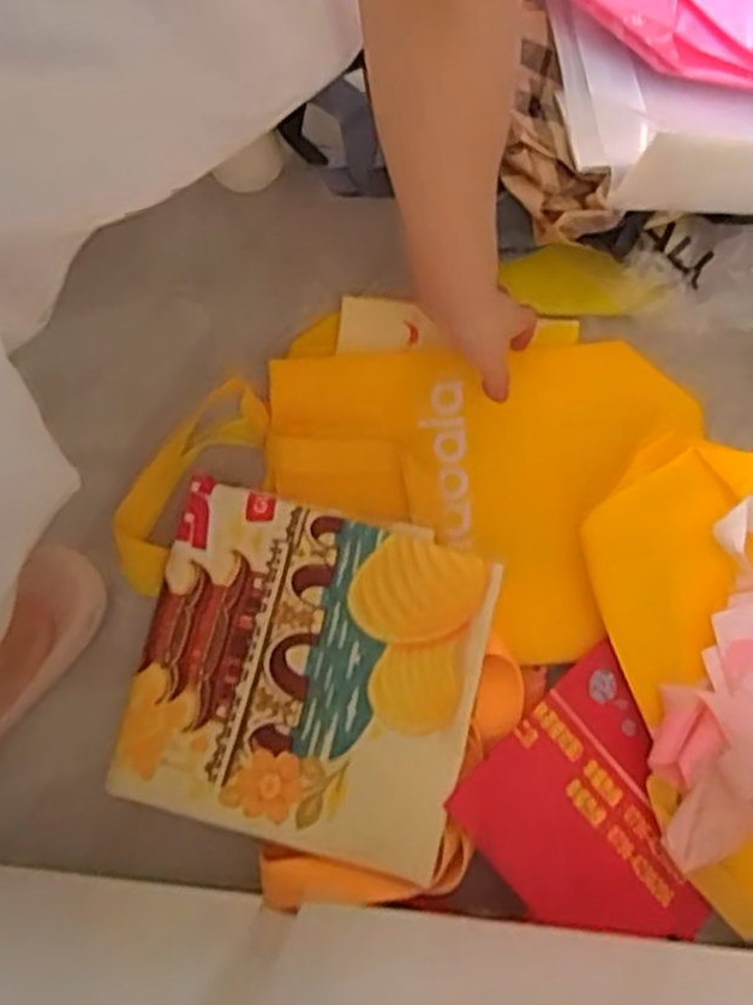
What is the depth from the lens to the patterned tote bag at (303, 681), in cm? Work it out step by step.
Edges: (147, 632), (471, 723)
True size across the line of sight: about 22.3 cm
Size in pixels = sqrt((471 - 147)^2 + (723 - 632)^2) = 337 px
Focal length: about 880 px
Depth = focal length * true size / size in pixels = 880 * 22.3 / 337 = 58.2 cm
